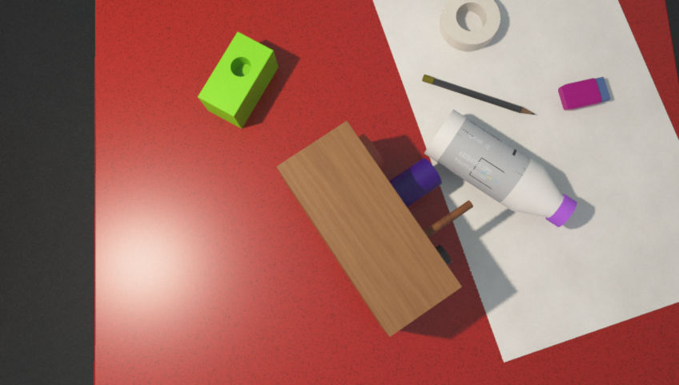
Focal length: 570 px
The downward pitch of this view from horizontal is 81 deg.
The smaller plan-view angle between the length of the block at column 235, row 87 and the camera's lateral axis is 61 deg.
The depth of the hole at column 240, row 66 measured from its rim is 18 mm.
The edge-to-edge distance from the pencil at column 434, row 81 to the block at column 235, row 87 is 151 mm.
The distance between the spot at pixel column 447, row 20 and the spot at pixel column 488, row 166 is 165 mm.
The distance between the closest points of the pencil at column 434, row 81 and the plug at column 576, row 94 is 31 mm.
